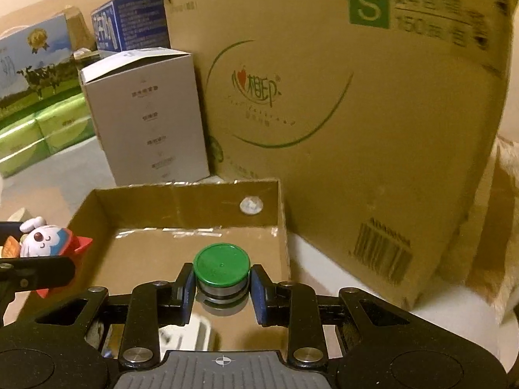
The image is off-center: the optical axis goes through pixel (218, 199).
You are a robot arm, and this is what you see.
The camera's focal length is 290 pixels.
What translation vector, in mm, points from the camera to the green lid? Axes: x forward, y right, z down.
[129, 0, 28]
